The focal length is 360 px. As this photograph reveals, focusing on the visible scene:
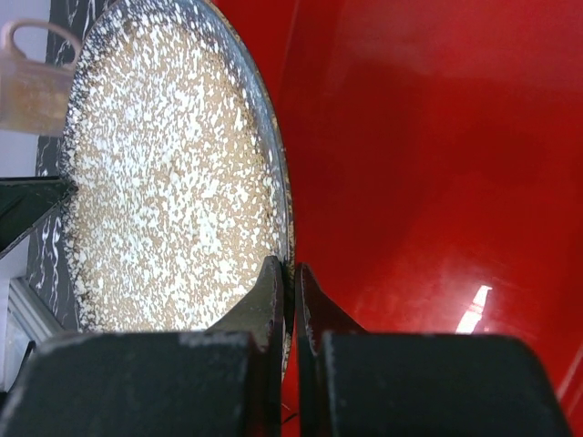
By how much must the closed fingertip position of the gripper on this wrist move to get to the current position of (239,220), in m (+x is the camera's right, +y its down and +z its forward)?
(-0.025, -0.020, 0.019)

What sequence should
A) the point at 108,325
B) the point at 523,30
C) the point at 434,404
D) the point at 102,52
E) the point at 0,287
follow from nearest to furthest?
1. the point at 434,404
2. the point at 523,30
3. the point at 102,52
4. the point at 108,325
5. the point at 0,287

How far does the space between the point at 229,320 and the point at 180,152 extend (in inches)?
5.40

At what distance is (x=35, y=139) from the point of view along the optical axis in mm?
599

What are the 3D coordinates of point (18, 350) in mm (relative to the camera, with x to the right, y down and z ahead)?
(-564, 260, 719)

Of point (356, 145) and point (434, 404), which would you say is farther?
point (356, 145)

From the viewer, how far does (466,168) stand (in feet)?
0.740

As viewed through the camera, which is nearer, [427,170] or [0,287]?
[427,170]

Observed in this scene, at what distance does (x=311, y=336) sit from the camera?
7.1cm

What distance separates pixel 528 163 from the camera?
8.13 inches

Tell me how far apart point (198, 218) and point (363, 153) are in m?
0.136

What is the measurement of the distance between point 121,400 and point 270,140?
0.115m

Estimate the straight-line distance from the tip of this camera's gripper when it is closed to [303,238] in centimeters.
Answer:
15.3

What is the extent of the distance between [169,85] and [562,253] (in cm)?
24.0

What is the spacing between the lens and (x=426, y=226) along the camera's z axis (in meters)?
0.243

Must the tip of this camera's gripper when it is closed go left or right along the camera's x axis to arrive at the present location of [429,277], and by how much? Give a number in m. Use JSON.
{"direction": "right", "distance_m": 0.094}

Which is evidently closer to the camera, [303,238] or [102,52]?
[102,52]

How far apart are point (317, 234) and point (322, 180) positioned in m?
0.044

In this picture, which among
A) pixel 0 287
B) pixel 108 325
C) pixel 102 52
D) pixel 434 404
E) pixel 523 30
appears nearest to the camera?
pixel 434 404

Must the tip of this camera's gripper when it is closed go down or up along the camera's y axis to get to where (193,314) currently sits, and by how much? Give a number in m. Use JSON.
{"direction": "down", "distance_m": 0.033}

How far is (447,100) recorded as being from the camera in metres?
0.228

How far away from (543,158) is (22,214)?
36.8 cm

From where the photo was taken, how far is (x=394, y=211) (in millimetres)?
255

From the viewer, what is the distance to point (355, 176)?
0.888 feet

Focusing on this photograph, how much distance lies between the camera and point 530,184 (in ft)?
0.678

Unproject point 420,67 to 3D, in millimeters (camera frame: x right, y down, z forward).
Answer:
(83, -103, 236)

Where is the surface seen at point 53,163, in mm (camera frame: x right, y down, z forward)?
(-389, -95, 567)
